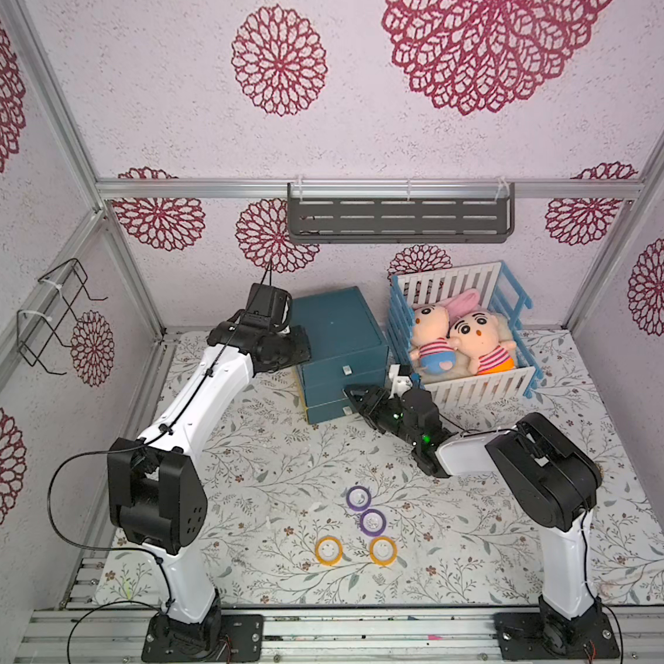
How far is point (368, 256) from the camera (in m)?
1.118
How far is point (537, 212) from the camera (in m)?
1.030
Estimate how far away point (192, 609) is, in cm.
61.5
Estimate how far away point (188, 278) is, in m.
1.149
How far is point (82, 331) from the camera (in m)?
0.938
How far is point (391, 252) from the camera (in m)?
1.110
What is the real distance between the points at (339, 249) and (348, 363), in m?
0.347
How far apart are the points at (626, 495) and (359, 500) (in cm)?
57.1
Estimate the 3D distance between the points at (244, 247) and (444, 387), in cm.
59.6
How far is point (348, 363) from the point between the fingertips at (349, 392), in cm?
7.2
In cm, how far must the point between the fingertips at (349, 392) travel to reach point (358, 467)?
17.0
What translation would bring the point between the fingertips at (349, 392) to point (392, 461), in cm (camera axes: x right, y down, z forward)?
9.5, 15.7, 1.9
